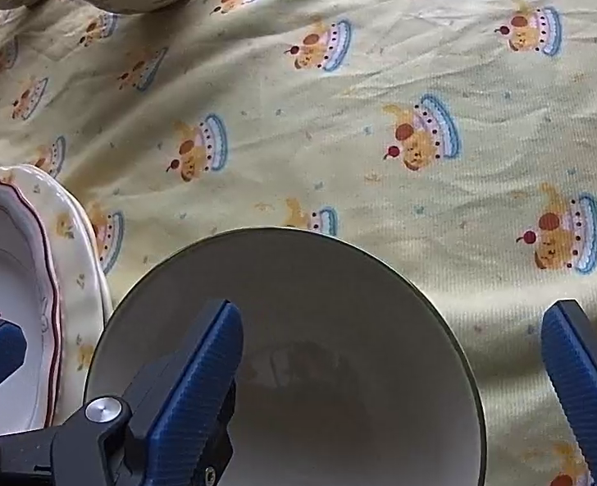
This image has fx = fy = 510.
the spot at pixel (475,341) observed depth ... 19.3cm
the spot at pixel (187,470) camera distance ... 8.6cm
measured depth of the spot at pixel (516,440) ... 17.6cm
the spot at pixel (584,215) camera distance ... 19.5cm
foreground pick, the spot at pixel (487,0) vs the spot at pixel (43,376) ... the spot at pixel (43,376)
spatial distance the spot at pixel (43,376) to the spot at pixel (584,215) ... 24.5cm
